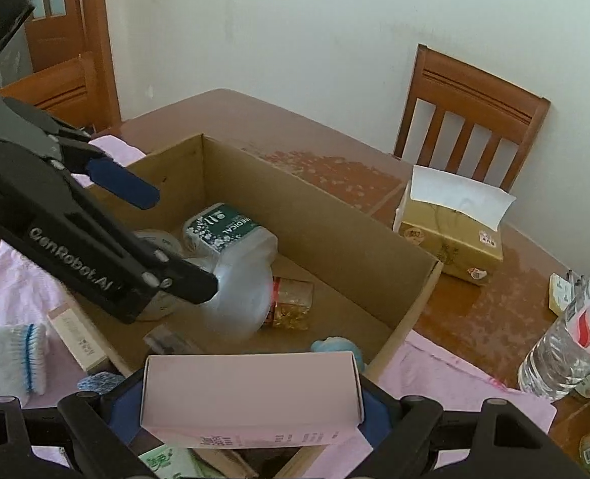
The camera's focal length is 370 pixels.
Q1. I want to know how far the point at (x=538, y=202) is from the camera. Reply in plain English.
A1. The point at (x=538, y=202) sits 94.3 centimeters from the camera.

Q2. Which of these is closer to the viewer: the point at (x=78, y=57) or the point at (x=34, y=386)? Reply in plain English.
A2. The nearer to the camera, of the point at (x=78, y=57) and the point at (x=34, y=386), is the point at (x=34, y=386).

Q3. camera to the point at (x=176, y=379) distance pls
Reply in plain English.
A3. From where the picture was taken, the point at (x=176, y=379) is about 11.1 centimeters away.

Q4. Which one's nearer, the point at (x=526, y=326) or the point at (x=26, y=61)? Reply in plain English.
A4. From the camera's viewpoint, the closer of the point at (x=526, y=326) and the point at (x=26, y=61) is the point at (x=526, y=326).

